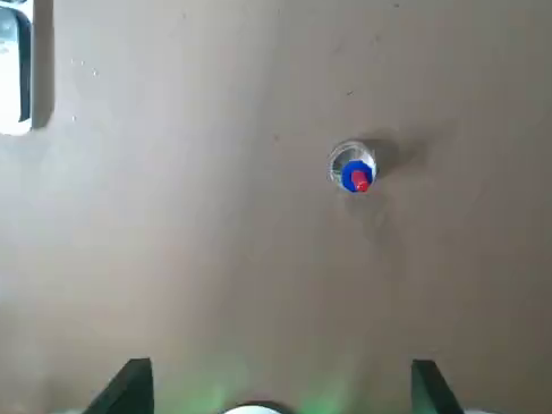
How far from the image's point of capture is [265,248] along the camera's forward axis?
63.1 centimetres

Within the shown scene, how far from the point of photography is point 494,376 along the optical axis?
26.16 inches

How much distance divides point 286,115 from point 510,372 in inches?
20.82

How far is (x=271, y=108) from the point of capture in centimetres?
57.1

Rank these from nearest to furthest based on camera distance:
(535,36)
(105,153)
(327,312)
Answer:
(535,36) → (105,153) → (327,312)

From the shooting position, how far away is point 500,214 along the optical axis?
587mm

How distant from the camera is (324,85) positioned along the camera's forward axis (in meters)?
0.557

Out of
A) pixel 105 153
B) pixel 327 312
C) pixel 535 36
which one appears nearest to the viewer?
pixel 535 36

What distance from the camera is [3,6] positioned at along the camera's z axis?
541 mm

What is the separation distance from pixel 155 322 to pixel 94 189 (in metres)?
0.219

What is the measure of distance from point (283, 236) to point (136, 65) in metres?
0.295

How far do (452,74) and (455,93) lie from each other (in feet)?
0.079

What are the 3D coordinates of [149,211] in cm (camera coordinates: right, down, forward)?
(-17.6, 0.6, 62.8)

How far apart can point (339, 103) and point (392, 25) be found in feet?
0.372

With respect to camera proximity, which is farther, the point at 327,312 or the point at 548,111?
the point at 327,312

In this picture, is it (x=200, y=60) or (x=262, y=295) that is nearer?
(x=200, y=60)

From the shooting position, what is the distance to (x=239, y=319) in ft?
2.197

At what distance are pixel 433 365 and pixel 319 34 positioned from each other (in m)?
0.489

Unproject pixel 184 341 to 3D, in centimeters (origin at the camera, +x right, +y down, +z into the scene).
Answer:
(-14.1, 20.9, 68.9)

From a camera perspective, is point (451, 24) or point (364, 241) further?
point (364, 241)

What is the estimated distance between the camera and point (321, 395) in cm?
70.0

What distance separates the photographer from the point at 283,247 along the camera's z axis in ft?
2.061

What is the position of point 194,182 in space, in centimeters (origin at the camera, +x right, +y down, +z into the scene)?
(-11.0, -3.4, 61.0)
